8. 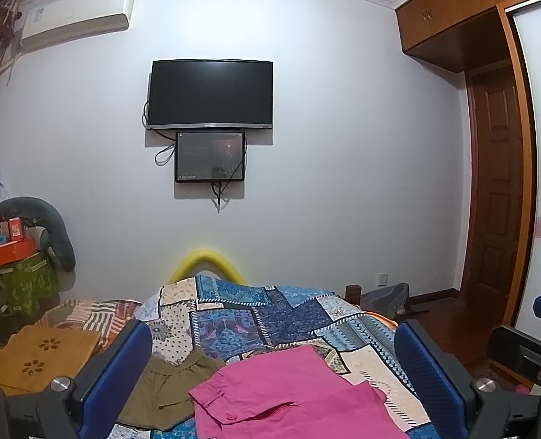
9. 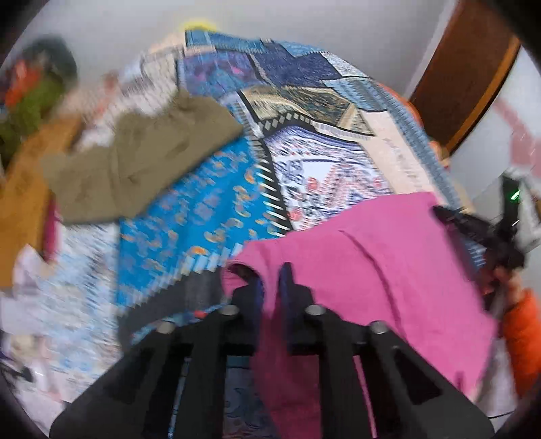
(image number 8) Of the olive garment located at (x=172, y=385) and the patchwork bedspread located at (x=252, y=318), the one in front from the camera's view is the olive garment.
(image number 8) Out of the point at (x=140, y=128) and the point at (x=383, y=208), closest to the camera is the point at (x=140, y=128).
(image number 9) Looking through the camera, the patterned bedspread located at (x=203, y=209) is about 0.18m away.
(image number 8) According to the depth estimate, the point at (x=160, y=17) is 1.47m from the camera.
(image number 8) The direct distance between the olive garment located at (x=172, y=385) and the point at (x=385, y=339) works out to 0.55m.
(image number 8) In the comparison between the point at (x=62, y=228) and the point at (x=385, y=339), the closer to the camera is the point at (x=385, y=339).
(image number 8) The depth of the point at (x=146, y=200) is 1.61m.
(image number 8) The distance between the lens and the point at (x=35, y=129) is 1.37m.
